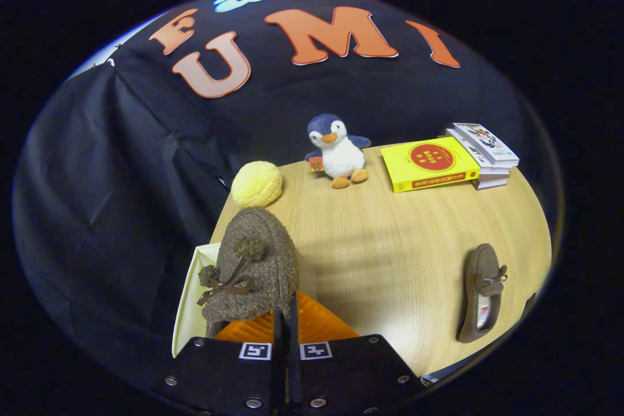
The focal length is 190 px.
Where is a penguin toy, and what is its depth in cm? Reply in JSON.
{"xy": [338, 151], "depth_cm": 45.7}
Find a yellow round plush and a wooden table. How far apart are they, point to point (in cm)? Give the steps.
Yellow round plush: at (257, 184), depth ≈ 51.6 cm
Wooden table: at (391, 248), depth ≈ 34.9 cm
Gap in the image plane ≈ 35.0 cm
Depth gap = 51.6 − 34.9 = 16.7 cm
Distance = √(gap in the image plane² + depth gap²) = √(35.0² + 16.7²) = 38.8 cm
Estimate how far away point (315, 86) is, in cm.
48.8
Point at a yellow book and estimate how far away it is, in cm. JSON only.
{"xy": [429, 164], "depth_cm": 37.4}
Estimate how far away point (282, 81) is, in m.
0.489
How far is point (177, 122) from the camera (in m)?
0.701
